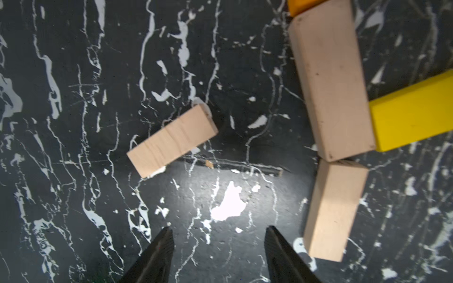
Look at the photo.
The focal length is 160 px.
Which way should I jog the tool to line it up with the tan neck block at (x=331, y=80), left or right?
Right, that's it.
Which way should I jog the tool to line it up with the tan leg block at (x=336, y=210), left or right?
Right, that's it.
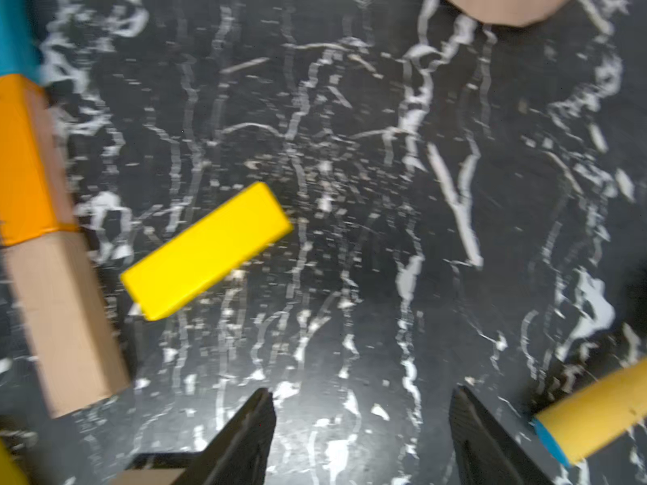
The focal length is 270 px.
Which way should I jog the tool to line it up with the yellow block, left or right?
Left, that's it.
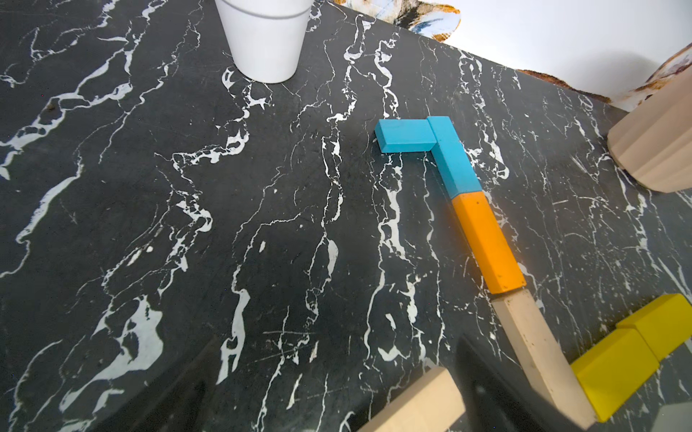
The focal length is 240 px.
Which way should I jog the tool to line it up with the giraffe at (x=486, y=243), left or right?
Right, that's it.
